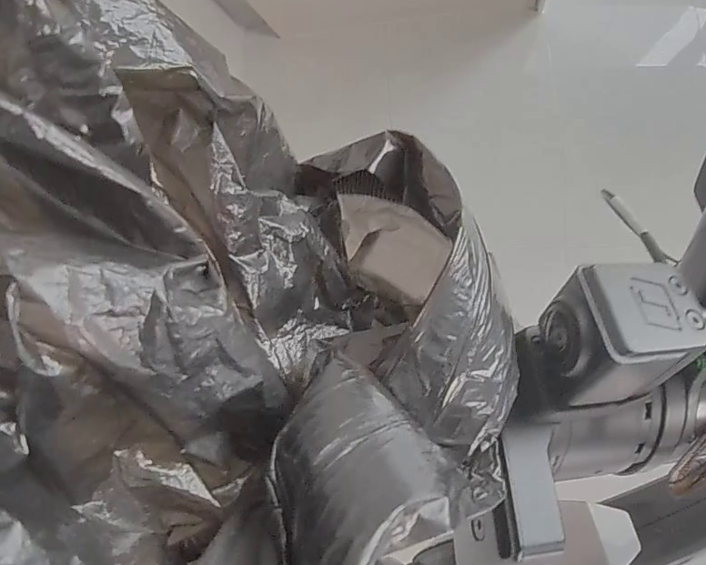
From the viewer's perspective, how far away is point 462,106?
3.516ft

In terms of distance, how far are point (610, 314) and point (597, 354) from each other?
0.40 inches

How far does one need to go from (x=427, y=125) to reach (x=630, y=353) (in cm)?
106.8

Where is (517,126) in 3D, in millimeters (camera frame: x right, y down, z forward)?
(387, -356, 1046)

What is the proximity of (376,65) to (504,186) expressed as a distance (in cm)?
43.2

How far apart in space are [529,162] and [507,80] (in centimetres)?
20.2

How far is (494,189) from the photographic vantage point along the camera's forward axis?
41.98 inches

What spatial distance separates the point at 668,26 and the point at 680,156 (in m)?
0.318

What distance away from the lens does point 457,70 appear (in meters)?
1.069

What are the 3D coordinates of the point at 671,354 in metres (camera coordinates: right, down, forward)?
(0.079, 0.018, 0.107)

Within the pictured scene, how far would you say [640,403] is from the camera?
0.475ft

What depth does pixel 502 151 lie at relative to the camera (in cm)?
105.6

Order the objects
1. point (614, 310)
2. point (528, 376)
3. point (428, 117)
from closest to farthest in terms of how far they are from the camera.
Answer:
point (614, 310), point (528, 376), point (428, 117)

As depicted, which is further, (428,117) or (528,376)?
(428,117)

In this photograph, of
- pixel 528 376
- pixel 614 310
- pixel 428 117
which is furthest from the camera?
pixel 428 117

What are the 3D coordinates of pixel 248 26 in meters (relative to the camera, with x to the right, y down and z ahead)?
(-0.272, -0.703, 1.165)

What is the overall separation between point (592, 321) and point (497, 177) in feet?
3.348

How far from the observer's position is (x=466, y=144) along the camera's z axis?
107.5cm

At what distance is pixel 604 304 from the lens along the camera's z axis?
111mm

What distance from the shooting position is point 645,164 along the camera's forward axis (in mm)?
981

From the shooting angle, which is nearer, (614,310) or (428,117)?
(614,310)

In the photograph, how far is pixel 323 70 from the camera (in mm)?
1146
